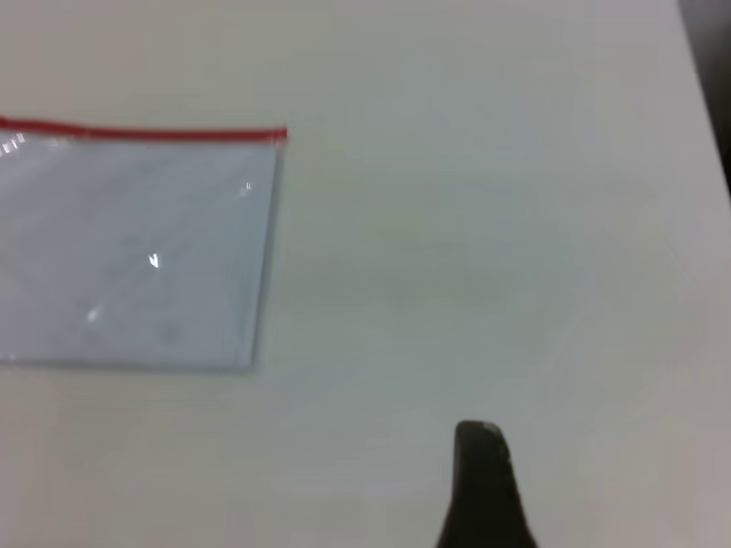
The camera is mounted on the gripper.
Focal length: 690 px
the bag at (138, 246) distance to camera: 59.1 cm
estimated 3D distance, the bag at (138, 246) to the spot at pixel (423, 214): 24.3 cm
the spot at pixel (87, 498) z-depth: 50.3 cm
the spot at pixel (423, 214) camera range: 59.3 cm
